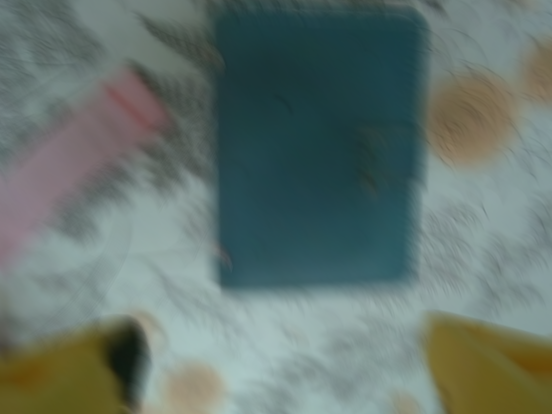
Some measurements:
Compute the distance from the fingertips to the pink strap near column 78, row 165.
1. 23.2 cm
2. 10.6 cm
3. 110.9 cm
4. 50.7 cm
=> 2
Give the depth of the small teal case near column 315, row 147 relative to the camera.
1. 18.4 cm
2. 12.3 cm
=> 2
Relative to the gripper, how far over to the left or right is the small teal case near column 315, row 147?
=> Right: 1.3 cm
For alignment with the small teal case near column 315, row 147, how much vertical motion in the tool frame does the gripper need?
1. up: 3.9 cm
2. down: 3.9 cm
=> 1
